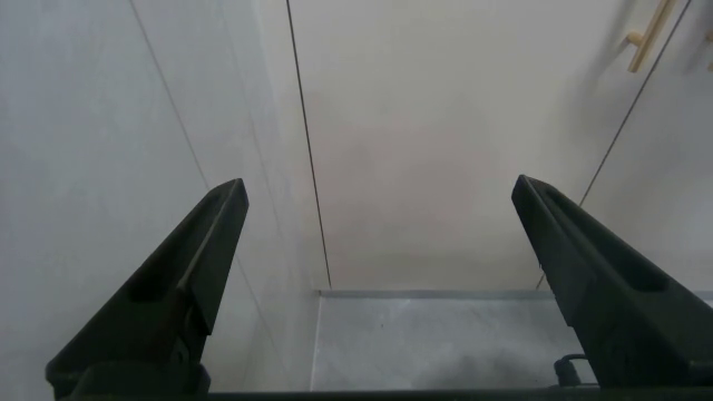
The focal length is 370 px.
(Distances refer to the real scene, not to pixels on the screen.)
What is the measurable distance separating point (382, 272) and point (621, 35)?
19.71 inches

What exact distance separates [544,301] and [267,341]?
656 mm

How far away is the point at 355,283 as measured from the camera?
0.740 meters

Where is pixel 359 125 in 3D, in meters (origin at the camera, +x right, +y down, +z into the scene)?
(0.004, -0.108, 0.490)

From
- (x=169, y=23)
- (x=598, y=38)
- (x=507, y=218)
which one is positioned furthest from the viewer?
(x=507, y=218)

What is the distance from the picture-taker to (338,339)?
73.9cm

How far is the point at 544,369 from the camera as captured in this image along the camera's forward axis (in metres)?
0.706

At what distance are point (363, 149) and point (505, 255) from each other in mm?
335

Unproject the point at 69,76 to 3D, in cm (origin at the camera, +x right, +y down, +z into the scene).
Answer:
(-11.3, -5.1, 14.2)

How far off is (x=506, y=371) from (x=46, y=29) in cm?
79.5

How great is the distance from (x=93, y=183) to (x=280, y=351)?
36.8cm

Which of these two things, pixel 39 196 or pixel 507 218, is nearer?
pixel 39 196

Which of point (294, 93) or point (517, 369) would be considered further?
point (517, 369)

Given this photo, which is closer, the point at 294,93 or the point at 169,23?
the point at 169,23

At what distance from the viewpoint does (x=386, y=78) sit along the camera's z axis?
1.456 ft

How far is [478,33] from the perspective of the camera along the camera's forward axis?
0.403 m

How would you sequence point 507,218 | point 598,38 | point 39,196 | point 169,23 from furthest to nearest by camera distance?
point 507,218
point 598,38
point 169,23
point 39,196

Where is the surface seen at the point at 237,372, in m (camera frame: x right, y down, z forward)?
(-0.103, 0.145, 0.318)

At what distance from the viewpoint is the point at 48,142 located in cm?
13.3

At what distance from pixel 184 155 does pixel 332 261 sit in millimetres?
482

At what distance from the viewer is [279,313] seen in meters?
0.463

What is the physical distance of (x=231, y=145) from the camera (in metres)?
0.311

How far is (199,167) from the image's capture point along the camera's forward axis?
0.248 m
